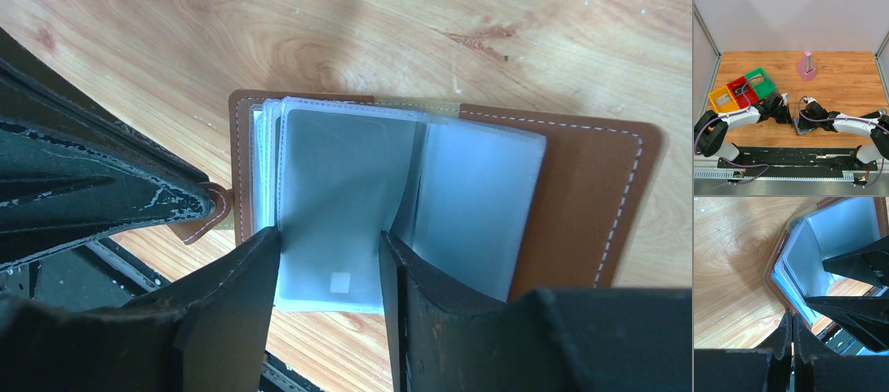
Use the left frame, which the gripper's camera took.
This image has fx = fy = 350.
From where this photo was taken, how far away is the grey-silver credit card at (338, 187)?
13.9 centimetres
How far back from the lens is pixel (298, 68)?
16.0 centimetres
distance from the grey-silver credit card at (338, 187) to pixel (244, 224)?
4.6 centimetres
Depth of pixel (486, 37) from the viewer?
12.8 centimetres
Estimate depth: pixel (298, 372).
21.2 centimetres
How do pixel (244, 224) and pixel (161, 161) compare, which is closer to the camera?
pixel (161, 161)
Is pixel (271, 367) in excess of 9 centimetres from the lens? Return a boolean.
true
